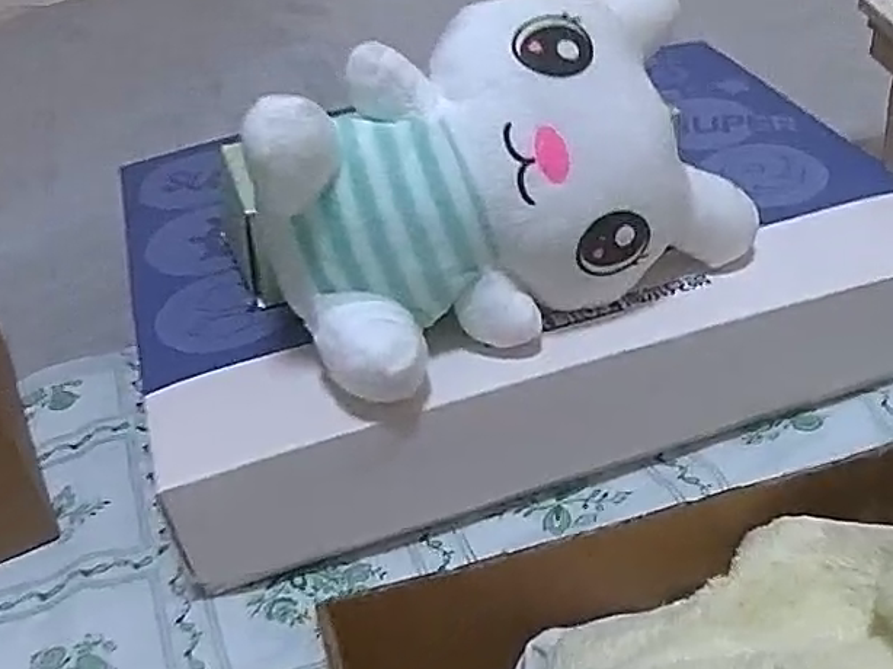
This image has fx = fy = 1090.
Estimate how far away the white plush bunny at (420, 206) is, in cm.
39.3
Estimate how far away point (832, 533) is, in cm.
32.7
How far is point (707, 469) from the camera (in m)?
0.43
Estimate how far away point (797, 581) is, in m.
0.32
